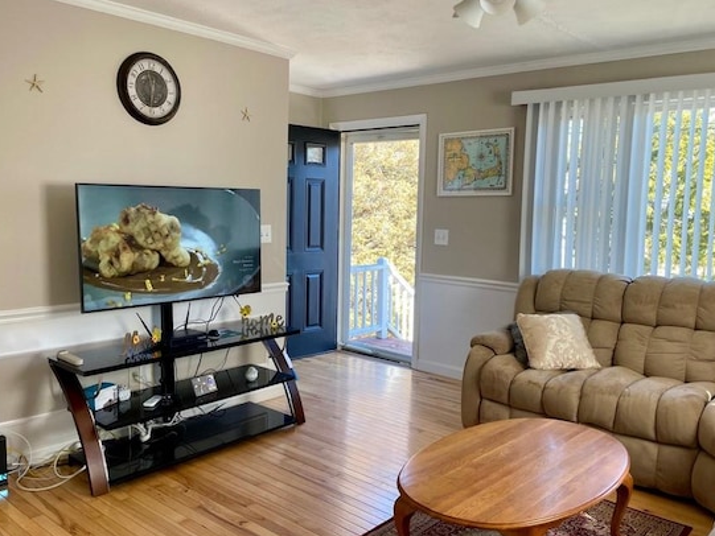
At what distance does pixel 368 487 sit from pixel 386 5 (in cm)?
244

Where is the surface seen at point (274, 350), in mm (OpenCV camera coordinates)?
(-531, 526, 3873)

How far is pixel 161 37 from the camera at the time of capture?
3514mm

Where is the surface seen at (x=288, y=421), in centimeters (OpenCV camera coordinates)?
(-43, 95, 377)

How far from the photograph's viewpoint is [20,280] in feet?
9.94

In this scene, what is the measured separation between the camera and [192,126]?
3714 millimetres

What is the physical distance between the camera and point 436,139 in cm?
496

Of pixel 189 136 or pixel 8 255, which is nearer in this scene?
pixel 8 255

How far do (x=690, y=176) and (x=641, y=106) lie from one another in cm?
54

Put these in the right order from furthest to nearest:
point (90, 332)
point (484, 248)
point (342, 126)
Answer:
point (342, 126) > point (484, 248) > point (90, 332)

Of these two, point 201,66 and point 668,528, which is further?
point 201,66

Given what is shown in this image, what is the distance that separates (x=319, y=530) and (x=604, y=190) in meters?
2.85

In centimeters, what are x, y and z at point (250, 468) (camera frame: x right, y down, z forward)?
(-57, 106, 320)

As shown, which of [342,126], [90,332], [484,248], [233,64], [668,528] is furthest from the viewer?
[342,126]

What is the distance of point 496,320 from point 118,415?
110 inches

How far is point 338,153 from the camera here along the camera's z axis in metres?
5.63

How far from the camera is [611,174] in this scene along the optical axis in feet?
13.4

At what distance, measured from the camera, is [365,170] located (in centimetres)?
596

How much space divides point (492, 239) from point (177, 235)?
2.42m

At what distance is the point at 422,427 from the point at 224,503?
4.78ft

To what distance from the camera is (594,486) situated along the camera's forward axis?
2136 mm

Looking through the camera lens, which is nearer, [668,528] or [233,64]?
[668,528]

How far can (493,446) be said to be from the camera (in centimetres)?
247
